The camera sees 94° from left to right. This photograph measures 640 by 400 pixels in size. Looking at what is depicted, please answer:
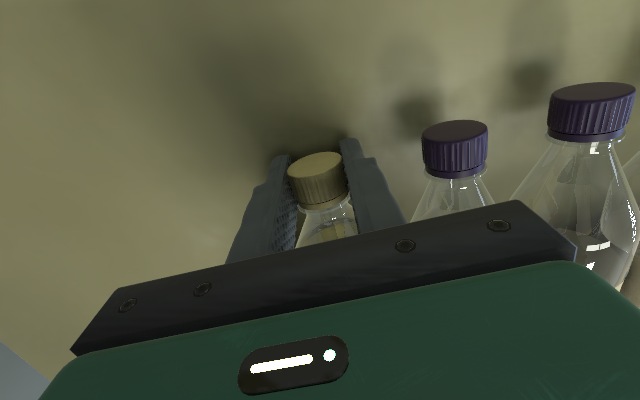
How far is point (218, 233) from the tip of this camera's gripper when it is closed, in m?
0.094

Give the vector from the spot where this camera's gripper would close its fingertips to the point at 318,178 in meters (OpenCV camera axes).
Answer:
(0.000, 0.011, -0.038)

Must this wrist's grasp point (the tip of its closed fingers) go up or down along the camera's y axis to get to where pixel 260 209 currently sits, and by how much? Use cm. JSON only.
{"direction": "down", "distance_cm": 2.6}

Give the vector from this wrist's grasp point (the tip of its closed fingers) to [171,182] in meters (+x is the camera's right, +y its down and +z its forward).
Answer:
(-0.098, 0.010, 0.014)

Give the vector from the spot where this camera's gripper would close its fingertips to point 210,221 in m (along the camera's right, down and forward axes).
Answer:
(-0.078, 0.037, 0.030)

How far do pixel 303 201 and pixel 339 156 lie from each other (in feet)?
0.100

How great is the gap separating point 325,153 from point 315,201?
3.1 cm

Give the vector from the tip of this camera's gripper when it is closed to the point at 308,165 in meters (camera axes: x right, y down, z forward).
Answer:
(-0.005, 0.003, -0.026)

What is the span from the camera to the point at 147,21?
6.03 inches

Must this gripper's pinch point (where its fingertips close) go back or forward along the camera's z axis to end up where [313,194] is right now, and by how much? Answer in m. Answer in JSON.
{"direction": "back", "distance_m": 0.034}

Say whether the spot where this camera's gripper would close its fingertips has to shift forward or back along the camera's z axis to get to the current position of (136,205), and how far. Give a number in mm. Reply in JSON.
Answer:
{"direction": "forward", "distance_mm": 22}

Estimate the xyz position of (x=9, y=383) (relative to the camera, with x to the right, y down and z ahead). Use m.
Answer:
(-1.162, 0.687, 1.112)

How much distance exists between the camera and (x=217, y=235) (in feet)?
0.722

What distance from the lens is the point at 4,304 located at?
0.251 meters

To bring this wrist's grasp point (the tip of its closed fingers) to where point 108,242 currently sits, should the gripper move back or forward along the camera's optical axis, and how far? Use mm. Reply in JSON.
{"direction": "forward", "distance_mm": 37}

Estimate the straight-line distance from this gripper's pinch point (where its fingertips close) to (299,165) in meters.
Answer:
0.025

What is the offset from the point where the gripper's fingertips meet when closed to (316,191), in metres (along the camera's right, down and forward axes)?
(-0.001, 0.017, -0.034)

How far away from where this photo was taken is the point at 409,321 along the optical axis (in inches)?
2.00

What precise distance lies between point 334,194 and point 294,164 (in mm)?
30

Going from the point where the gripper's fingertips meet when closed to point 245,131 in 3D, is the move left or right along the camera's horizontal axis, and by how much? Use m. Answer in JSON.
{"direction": "left", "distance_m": 0.045}
